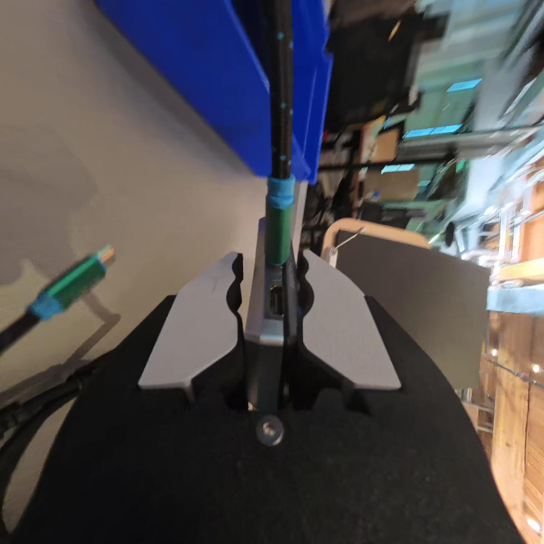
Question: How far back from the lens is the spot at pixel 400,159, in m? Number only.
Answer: 0.776

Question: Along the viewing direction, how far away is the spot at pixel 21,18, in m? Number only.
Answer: 0.132

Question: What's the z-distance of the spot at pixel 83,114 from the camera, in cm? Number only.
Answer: 16.4

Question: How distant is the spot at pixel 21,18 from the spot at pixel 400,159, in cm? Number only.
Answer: 89.9

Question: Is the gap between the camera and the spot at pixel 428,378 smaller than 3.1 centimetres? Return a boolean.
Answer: false

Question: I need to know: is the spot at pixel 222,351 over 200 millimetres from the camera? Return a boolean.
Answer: false

